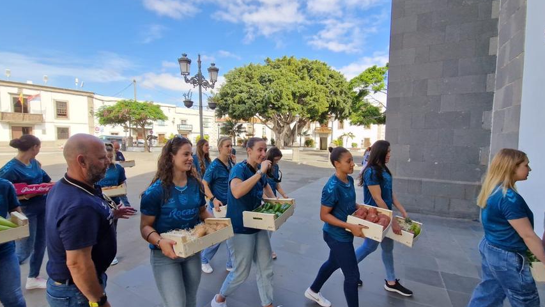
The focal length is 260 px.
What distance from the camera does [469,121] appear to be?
5.58 meters

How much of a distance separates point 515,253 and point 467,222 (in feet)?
14.3

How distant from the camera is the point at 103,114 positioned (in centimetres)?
2458

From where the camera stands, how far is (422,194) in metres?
5.99

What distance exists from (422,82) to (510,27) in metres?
1.68

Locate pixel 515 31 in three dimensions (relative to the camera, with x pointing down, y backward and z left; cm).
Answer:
(-217, -457, -433)

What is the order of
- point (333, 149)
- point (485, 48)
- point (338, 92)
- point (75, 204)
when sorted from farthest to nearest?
point (338, 92) → point (485, 48) → point (333, 149) → point (75, 204)

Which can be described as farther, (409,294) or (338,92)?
(338,92)

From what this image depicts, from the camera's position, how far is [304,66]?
22614 millimetres

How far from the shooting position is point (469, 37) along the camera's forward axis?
5.55 metres

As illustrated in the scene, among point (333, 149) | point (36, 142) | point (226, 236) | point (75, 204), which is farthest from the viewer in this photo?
point (36, 142)

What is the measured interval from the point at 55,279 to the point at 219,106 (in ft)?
68.4

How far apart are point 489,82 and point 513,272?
504 centimetres

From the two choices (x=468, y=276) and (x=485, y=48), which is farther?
(x=485, y=48)

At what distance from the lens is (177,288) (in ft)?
6.37

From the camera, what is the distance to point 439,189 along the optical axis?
5.82 meters

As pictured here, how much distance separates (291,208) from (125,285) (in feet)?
7.36

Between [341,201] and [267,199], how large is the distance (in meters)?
0.89

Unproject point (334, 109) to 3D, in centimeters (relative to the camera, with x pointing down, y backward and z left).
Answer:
(-396, -2293, -553)

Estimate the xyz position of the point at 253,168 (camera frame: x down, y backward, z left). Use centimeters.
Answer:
(15, -263, 19)

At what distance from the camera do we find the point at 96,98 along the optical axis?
36.8m

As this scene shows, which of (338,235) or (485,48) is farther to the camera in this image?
(485,48)

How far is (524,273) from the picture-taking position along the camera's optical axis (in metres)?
1.88
